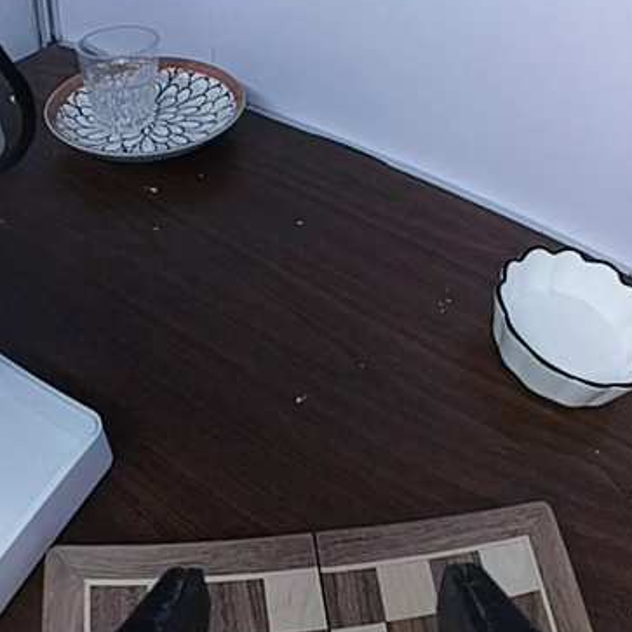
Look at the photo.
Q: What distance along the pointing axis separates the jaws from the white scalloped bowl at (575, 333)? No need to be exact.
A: Roughly 13 inches.
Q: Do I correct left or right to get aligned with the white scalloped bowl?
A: Right.
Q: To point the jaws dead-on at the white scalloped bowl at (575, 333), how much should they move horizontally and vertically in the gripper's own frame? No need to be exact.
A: Right by 8 inches, then down by 5 inches.
